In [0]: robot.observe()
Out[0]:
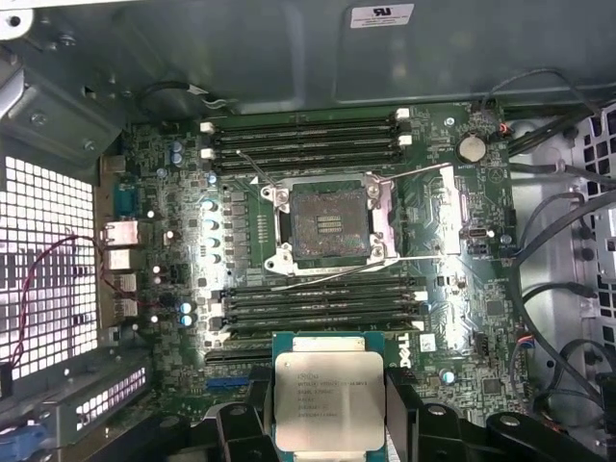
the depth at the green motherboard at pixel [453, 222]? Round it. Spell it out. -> twelve inches
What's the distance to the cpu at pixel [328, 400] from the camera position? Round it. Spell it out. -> six inches
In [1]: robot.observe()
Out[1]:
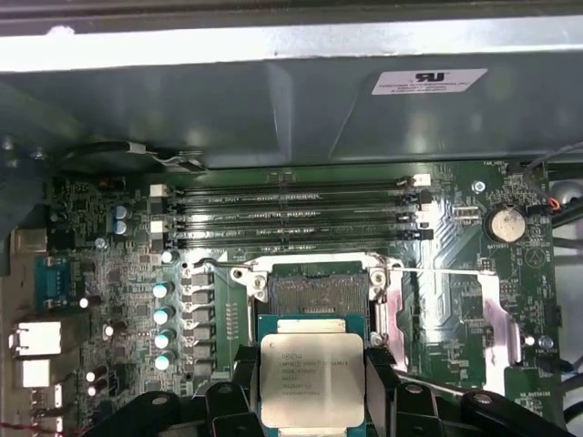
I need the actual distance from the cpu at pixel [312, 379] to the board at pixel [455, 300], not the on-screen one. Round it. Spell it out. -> five inches
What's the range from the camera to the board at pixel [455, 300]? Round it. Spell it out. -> nine inches
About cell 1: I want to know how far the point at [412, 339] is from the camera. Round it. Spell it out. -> eight inches
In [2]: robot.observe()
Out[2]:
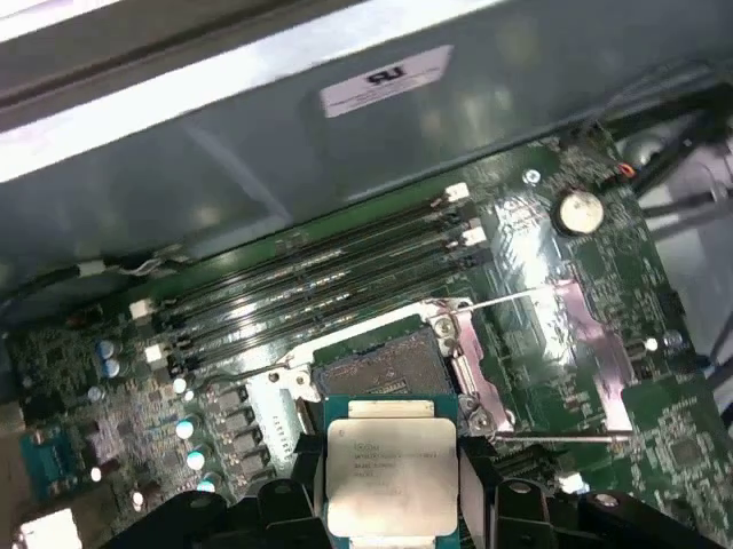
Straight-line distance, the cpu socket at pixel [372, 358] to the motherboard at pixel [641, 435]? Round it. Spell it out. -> five inches
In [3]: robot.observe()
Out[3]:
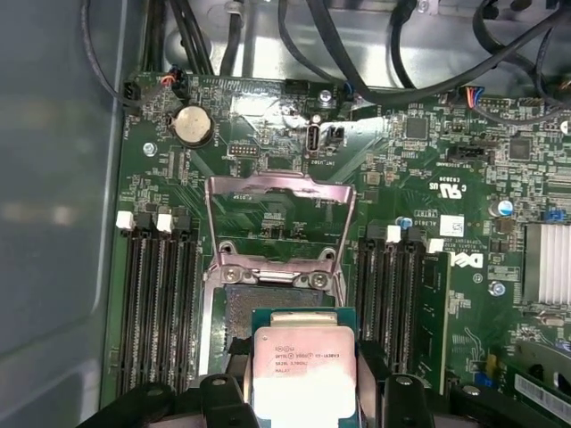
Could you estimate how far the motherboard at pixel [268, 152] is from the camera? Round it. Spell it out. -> eight inches
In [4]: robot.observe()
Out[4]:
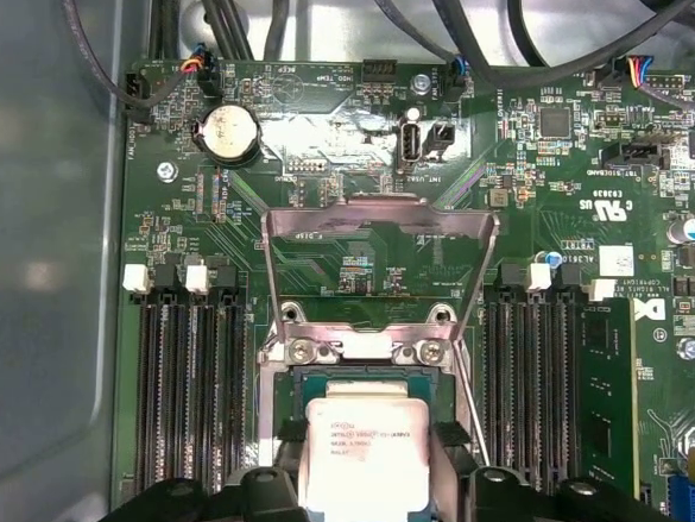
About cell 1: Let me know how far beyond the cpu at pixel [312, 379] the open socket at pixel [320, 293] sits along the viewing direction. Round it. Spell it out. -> three inches
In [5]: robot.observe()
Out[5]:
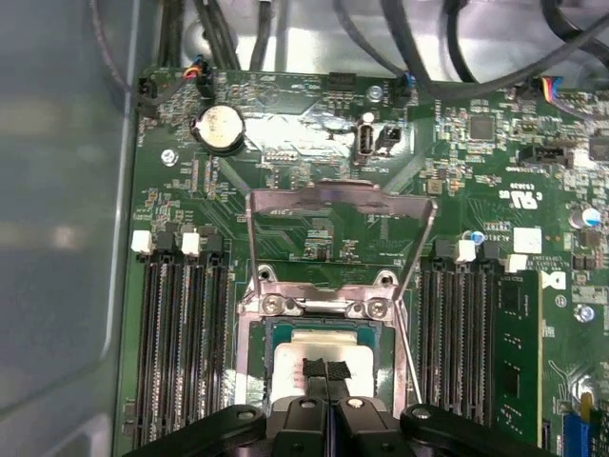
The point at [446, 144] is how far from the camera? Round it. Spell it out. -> seven inches
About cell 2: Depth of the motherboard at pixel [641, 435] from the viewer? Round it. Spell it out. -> eight inches
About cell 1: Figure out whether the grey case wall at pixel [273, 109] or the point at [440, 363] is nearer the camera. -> the grey case wall at pixel [273, 109]
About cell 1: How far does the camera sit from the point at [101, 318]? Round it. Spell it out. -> nine inches
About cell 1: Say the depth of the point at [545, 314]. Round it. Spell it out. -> eight inches
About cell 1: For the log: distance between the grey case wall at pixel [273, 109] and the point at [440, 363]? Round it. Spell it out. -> seven inches
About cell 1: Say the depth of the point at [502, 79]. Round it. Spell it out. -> four inches
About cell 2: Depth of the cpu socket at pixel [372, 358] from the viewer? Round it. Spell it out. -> eight inches
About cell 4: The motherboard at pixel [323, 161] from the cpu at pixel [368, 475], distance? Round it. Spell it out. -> four inches
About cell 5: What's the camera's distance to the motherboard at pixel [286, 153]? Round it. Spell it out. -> seven inches
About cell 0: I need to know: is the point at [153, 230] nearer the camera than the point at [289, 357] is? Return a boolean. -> false
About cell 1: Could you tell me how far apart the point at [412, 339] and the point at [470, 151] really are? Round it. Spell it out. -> five inches
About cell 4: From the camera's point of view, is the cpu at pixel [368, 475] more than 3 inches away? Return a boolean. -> true
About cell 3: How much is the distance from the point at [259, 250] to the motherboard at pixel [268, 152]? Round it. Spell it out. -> two inches
